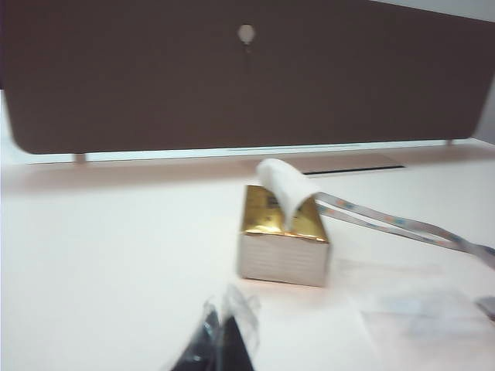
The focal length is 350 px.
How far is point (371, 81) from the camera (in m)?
0.83
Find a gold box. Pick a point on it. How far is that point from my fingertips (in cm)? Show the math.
Where the fingertips would meet: at (219, 327), depth: about 9.5 cm
Gold box: at (274, 253), depth: about 37.4 cm
Ahead = object depth - fingertip depth = 37.4 - 9.5 = 27.9 cm
Right of the fingertips: about 3.1 cm
Down from the fingertips: about 3.3 cm
Distance = sqrt(ahead^2 + right^2 + down^2) = sqrt(27.9^2 + 3.1^2 + 3.3^2) = 28.3 cm
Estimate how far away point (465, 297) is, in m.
0.40
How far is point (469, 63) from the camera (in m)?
0.94
